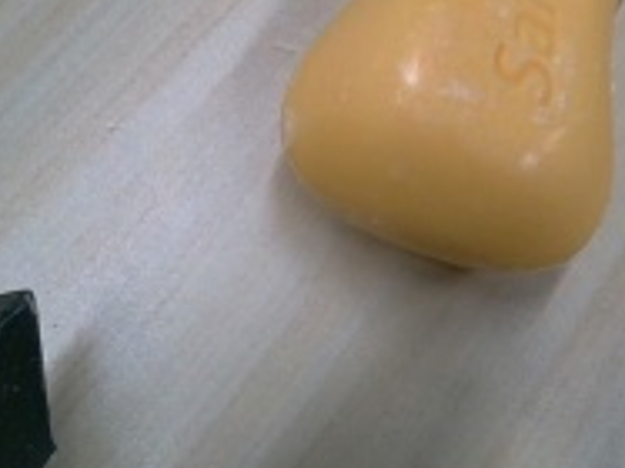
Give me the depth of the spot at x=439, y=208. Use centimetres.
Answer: 10.3 centimeters.
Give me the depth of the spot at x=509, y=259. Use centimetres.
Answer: 10.9 centimeters.
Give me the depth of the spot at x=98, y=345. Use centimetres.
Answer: 11.5 centimeters.
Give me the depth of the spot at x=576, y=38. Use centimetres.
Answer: 10.7 centimeters.
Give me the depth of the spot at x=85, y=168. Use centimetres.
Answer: 12.2 centimeters.
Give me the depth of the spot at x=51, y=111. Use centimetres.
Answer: 12.4 centimeters.
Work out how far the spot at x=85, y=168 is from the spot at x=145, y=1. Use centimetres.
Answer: 3.4 centimeters.
